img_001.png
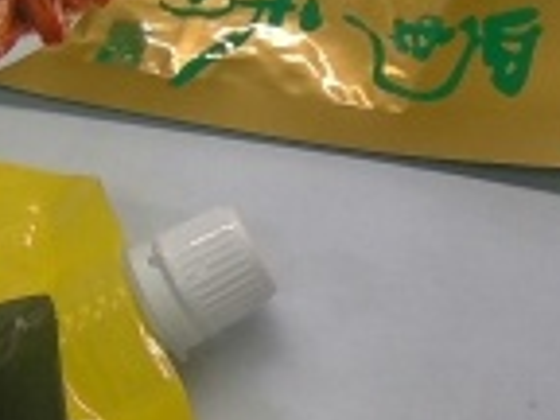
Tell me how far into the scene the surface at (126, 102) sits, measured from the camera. Roughly 215 millimeters from the viewpoint.
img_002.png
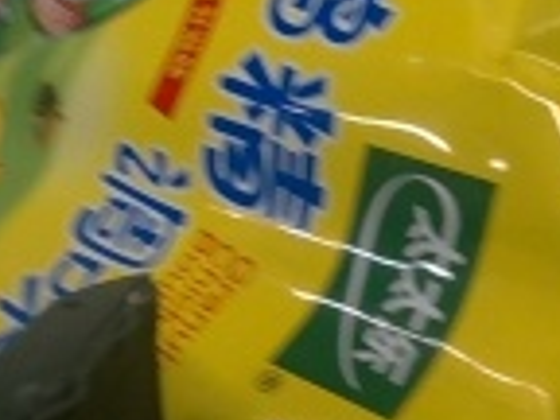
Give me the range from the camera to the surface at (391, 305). Looks like 108 millimeters.
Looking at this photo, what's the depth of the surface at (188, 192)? Maybe 128 millimeters.
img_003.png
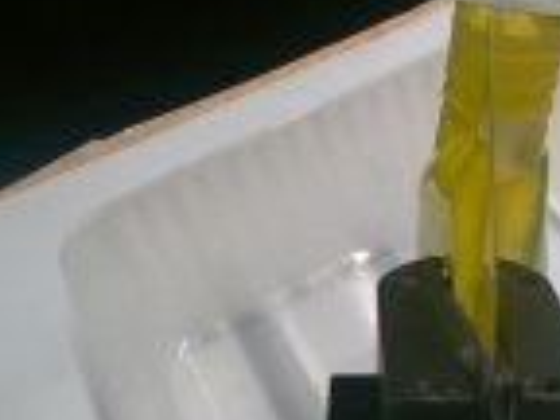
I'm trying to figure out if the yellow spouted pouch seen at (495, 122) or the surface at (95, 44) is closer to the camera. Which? The yellow spouted pouch seen at (495, 122) is the nearer one.
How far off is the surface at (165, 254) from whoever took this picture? That's 392 millimeters.
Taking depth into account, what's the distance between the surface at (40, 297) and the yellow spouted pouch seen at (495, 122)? Somewhere around 408 millimeters.
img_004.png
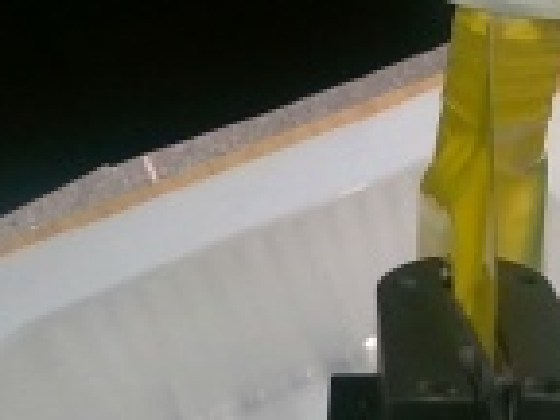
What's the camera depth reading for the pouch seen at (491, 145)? Roughly 110 millimeters.
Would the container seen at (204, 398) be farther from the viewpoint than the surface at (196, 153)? No
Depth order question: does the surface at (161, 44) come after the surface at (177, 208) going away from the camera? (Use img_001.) Yes
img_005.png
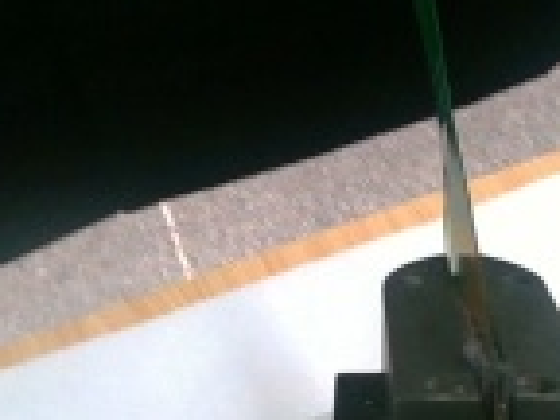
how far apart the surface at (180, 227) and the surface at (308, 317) The distance is about 1130 millimeters.
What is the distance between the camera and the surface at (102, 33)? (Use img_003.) Maybe 1354 millimeters.
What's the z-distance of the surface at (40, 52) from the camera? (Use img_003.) Its depth is about 1329 millimeters.
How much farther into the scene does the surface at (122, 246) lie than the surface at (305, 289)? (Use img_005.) Approximately 1089 millimeters.
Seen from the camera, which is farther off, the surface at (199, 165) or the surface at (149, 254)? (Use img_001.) It's the surface at (199, 165).
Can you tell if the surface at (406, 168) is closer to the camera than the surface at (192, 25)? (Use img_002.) Yes
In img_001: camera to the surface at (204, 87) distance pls 212 millimeters, roughly.
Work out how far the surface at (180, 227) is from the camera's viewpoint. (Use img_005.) About 1534 millimeters.
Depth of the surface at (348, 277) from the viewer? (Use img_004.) Approximately 383 millimeters.
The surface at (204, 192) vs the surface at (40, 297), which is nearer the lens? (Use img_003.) Pretty sure it's the surface at (204, 192).
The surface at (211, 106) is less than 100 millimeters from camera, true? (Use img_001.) No
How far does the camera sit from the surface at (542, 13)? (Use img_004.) It's roughly 104 millimeters from the lens.
